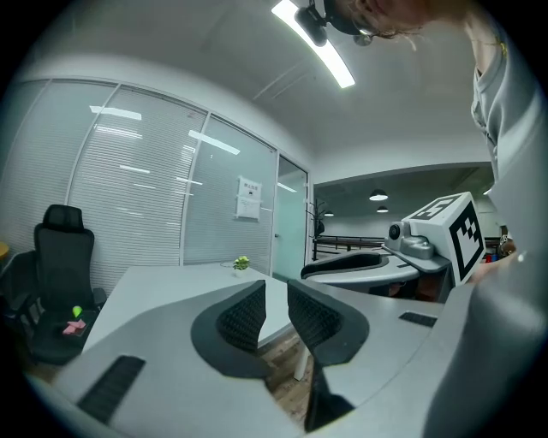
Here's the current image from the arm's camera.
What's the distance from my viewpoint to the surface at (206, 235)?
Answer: 1.15m.
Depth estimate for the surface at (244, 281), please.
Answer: 0.83m.
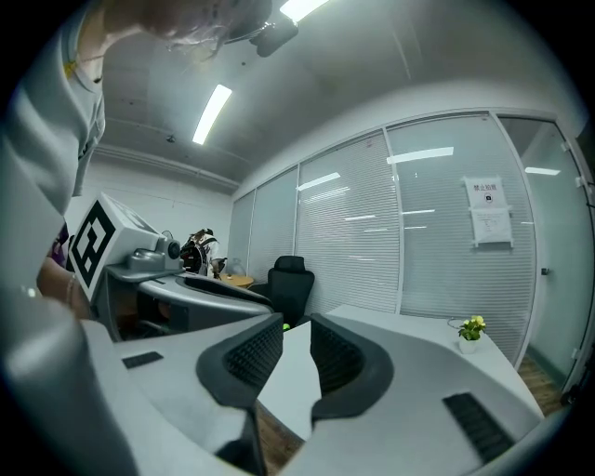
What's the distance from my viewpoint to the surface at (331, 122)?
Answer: 1.43m.
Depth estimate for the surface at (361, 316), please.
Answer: 0.83m.
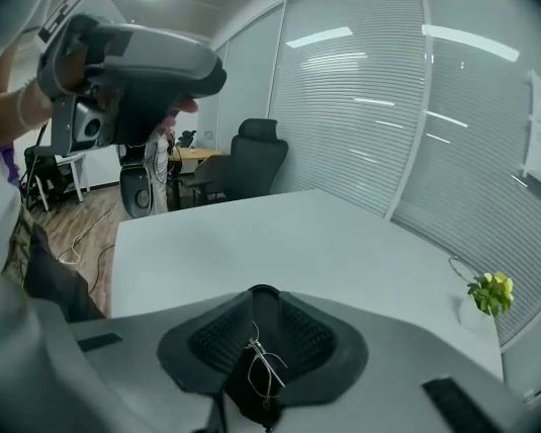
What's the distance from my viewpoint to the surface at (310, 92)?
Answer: 0.81m.
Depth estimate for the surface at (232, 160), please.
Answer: 1.19m.
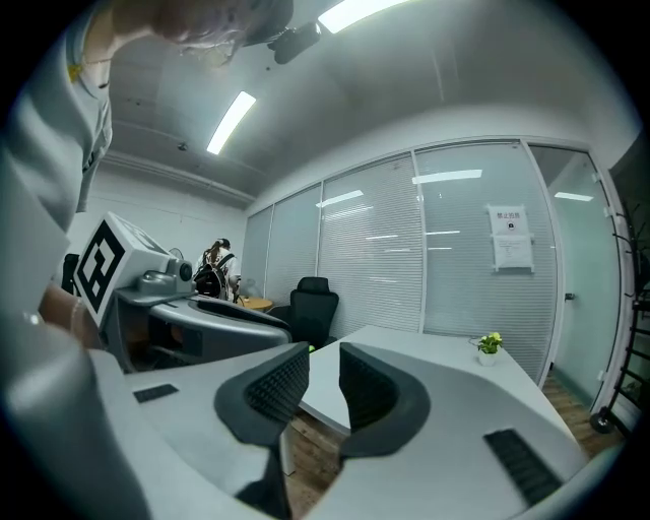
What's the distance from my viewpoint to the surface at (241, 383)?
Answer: 0.07m.
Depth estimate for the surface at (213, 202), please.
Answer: 2.47m.
